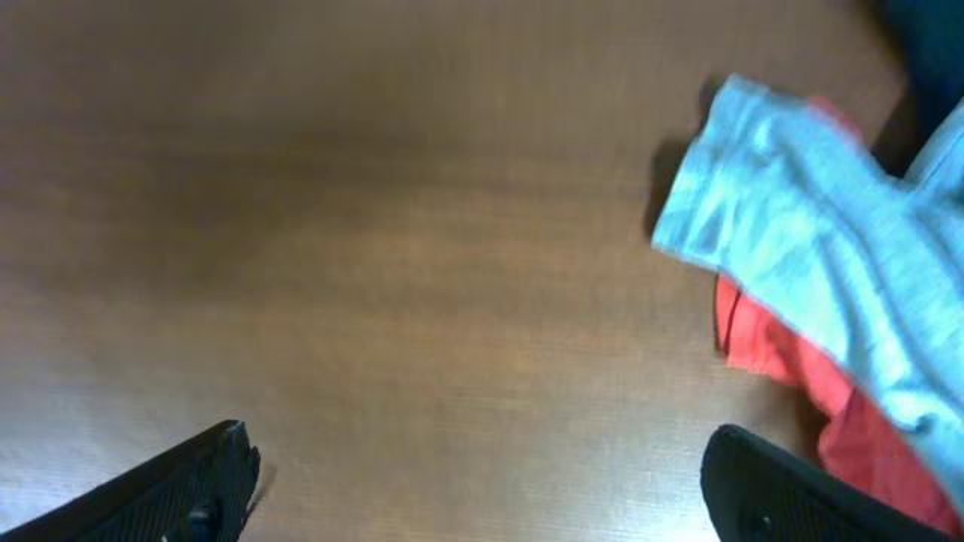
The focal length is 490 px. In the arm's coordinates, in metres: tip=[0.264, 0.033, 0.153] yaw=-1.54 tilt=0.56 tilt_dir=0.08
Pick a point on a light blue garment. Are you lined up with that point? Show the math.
Light blue garment: pixel (835, 238)
Where the gripper would land: (487, 376)
Offset right in the image ≈ 0.160 m
Offset up in the image ≈ 0.067 m
Image right, in the arm's axes = (cos(yaw), sin(yaw)) = (cos(-1.54), sin(-1.54)) = (0.031, -1.000)
Image up, in the arm's axes = (-sin(yaw), cos(yaw)) = (1.000, 0.031)
Move = offset right · image right + offset up · image up = 0.160 · (0.031, -1.000) + 0.067 · (1.000, 0.031) = (0.072, -0.158) m
New position = tip + move = (0.264, 0.033) + (0.072, -0.158) = (0.336, -0.125) m
Distance to move = √(0.072² + (-0.158)²) = 0.174 m
Lined up (within 0.02 m)? 0.174 ≥ 0.02, so no
